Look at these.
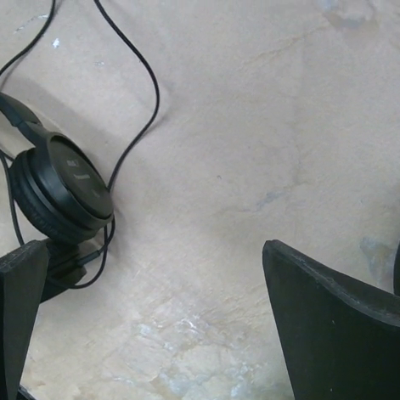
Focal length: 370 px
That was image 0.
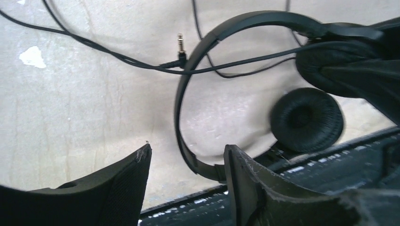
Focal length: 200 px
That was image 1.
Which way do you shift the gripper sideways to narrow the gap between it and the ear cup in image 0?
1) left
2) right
1
